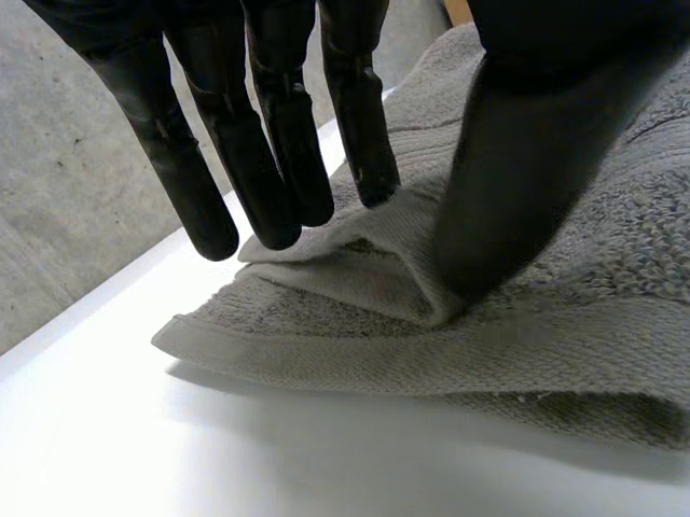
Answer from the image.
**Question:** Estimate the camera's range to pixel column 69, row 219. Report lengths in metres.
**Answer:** 0.542 metres.

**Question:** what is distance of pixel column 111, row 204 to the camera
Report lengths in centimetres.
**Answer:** 57.7 centimetres.

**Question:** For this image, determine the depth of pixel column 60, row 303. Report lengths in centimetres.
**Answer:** 52.9 centimetres.

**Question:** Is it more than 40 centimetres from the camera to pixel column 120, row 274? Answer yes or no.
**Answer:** Yes.

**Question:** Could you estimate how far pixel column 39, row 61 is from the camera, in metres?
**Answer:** 0.528 metres.

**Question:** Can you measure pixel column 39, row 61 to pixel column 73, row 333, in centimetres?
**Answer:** 37.1 centimetres.

